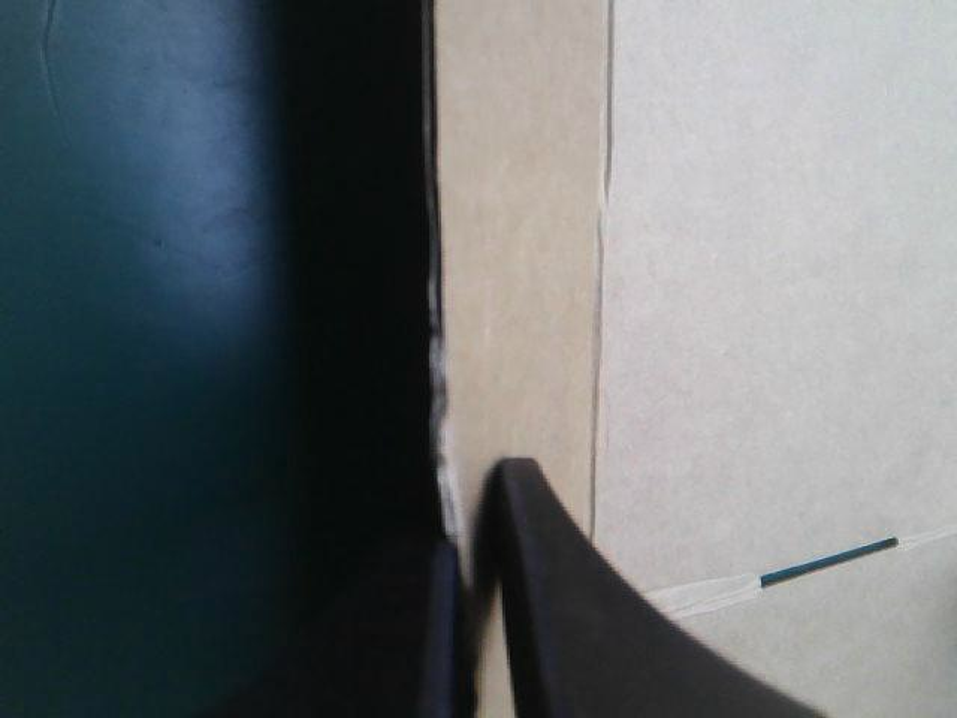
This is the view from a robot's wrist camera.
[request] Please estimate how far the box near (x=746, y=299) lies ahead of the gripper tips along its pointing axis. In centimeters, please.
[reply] about 8.8 cm
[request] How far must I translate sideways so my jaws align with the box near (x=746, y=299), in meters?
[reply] 0.073 m to the right
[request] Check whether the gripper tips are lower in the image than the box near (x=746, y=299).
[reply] yes
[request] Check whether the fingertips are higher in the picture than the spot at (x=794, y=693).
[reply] yes
